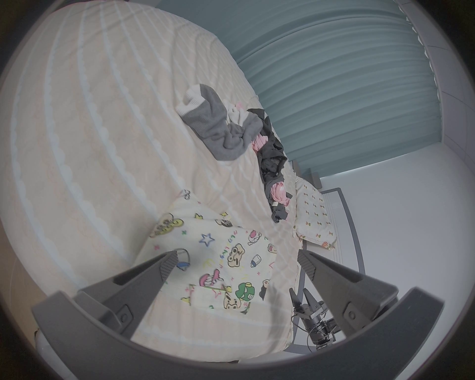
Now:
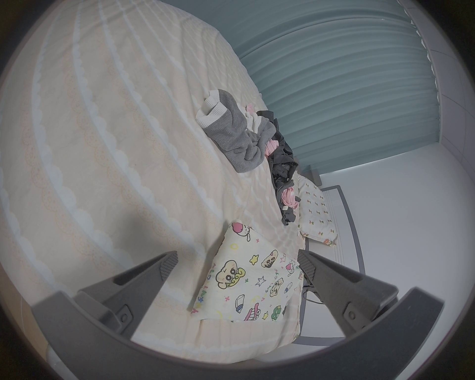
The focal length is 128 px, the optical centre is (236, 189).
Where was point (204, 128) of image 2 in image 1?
[182, 116]
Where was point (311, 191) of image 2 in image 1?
[309, 192]
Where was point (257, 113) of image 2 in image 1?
[248, 110]
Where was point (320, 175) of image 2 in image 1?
[321, 178]
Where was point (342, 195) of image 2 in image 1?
[343, 197]
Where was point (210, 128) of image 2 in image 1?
[187, 115]
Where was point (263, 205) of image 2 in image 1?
[246, 196]
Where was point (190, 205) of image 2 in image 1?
[158, 179]
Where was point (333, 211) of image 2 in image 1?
[333, 214]
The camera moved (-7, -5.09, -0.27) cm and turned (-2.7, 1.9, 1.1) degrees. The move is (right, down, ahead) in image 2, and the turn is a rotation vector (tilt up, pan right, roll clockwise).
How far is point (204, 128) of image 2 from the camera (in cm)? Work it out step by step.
Match in image 1: (182, 116)
Lens distortion: too large to triangulate
Depth by eye ≈ 25.0 cm
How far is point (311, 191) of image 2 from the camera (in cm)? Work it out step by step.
Match in image 1: (309, 192)
Lens distortion: too large to triangulate
Depth by eye ≈ 110.8 cm
